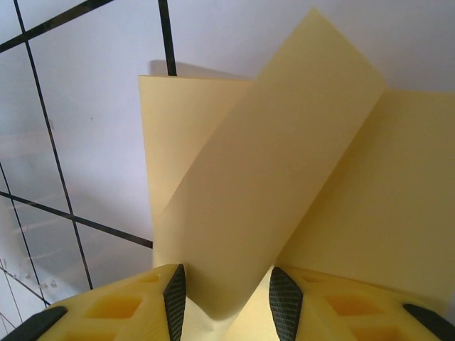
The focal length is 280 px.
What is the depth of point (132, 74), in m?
0.101
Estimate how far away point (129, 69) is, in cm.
10.1
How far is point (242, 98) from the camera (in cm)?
7.3
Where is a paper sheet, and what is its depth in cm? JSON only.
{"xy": [377, 226], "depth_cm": 6.7}
